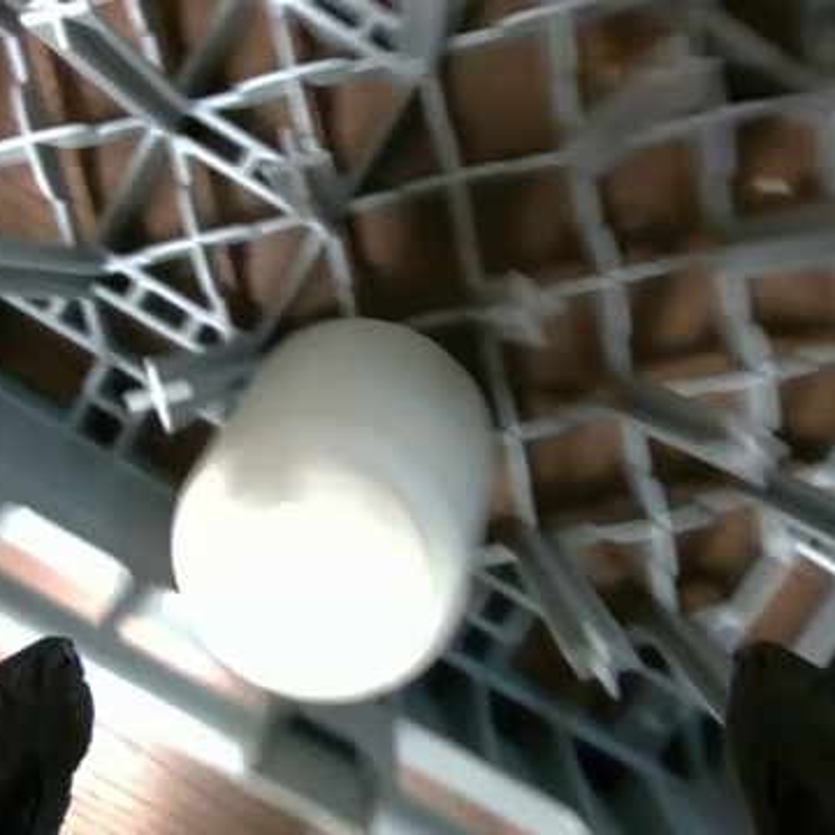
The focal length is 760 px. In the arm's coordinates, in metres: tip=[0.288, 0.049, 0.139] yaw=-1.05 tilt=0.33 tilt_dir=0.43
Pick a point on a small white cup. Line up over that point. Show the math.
Small white cup: pixel (335, 511)
Spot straight below the gripper: (384, 568)
Offset right in the picture ~ -0.009 m
Offset up in the picture ~ 0.011 m
Picture right, in the arm's axes = (cos(yaw), sin(yaw)) = (cos(-1.05), sin(-1.05)) = (0.498, -0.867)
Picture up, in the arm's axes = (-sin(yaw), cos(yaw)) = (0.867, 0.498)
Move = offset right * picture right + offset up * picture up = -0.009 * (0.498, -0.867) + 0.011 * (0.867, 0.498) = (0.005, 0.013) m
Target = tip + move = (0.288, 0.049) + (0.005, 0.013) = (0.293, 0.062) m
Distance to move = sqrt(0.005**2 + 0.013**2) = 0.014 m
Lined up before moving (within 0.02 m)? 0.014 < 0.02, so yes
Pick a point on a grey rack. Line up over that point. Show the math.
Grey rack: pixel (741, 256)
Spot straight below the gripper: (384, 568)
Offset right in the picture ~ 0.106 m
Offset up in the picture ~ 0.066 m
Picture right, in the arm's axes = (cos(yaw), sin(yaw)) = (cos(-1.05), sin(-1.05)) = (0.498, -0.867)
Picture up, in the arm's axes = (-sin(yaw), cos(yaw)) = (0.867, 0.498)
Move = offset right * picture right + offset up * picture up = 0.106 * (0.498, -0.867) + 0.066 * (0.867, 0.498) = (0.110, -0.059) m
Target = tip + move = (0.288, 0.049) + (0.110, -0.059) = (0.398, -0.010) m
Distance to move = sqrt(0.110**2 + (-0.059)**2) = 0.125 m
Lined up before moving (within 0.02 m)? 0.125 >= 0.02, so no
